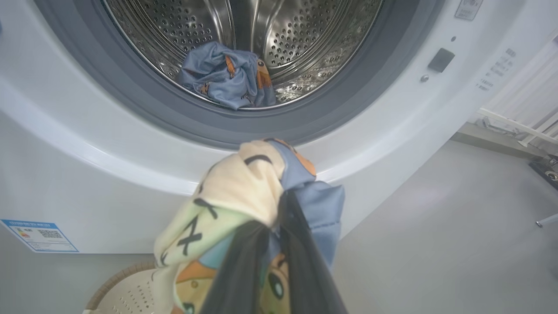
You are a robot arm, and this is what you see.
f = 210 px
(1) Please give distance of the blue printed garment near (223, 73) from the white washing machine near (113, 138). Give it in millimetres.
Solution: 161
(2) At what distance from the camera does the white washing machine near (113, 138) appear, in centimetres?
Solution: 22.8
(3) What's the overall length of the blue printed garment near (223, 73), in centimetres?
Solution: 13.9
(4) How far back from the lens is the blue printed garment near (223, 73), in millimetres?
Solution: 297
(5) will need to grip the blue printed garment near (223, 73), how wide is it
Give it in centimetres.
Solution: 7.8
